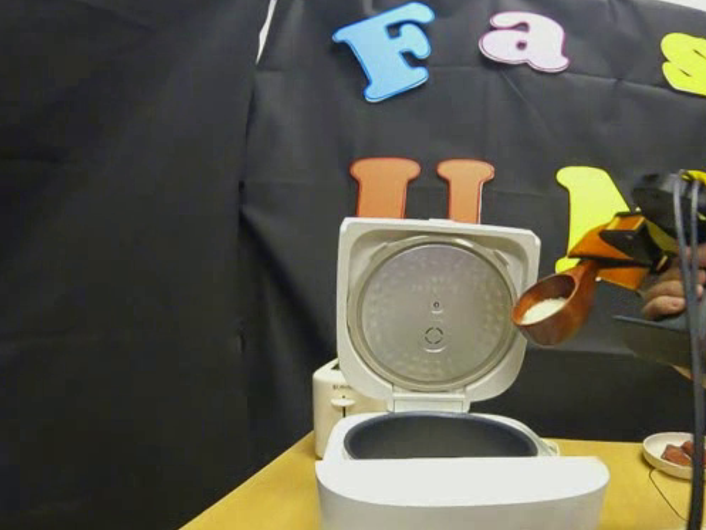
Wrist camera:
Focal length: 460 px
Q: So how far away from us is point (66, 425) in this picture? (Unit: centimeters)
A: The estimated depth of point (66, 425) from the camera is 67.1 centimeters.
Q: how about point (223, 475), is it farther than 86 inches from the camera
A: no
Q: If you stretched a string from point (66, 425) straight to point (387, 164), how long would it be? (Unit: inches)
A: In the real scene, point (66, 425) and point (387, 164) are separated by 36.8 inches, point to point.
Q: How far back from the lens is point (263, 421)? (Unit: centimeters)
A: From the lens, point (263, 421) is about 103.5 centimeters away.
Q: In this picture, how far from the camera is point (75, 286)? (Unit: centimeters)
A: Relative to the camera, point (75, 286) sits at a depth of 73.9 centimeters.
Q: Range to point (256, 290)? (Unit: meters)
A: Seen from the camera, point (256, 290) lies at a depth of 1.083 meters.
